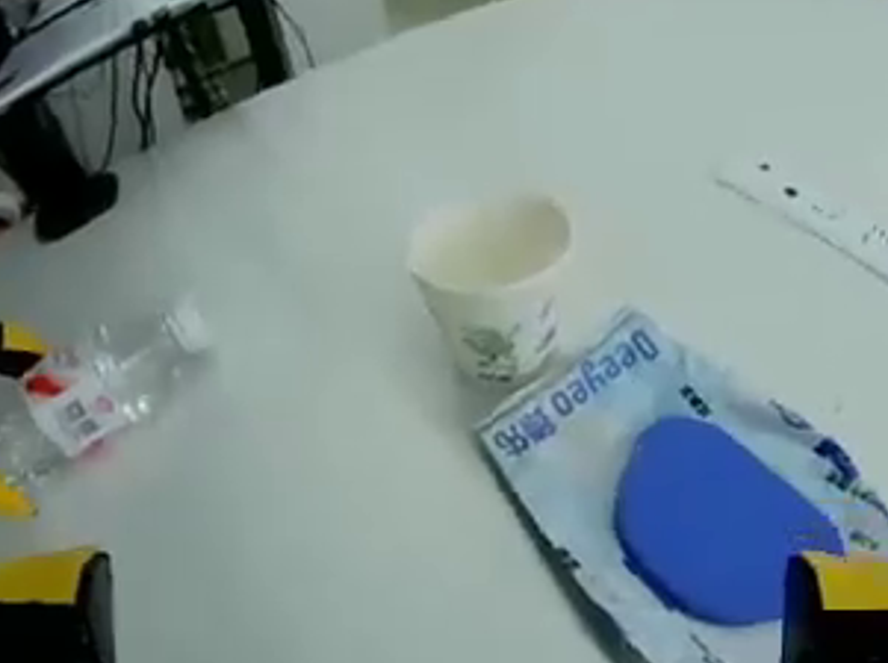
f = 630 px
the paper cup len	8.3 centimetres
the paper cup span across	5.6 centimetres
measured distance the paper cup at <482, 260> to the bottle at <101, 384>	21.3 centimetres
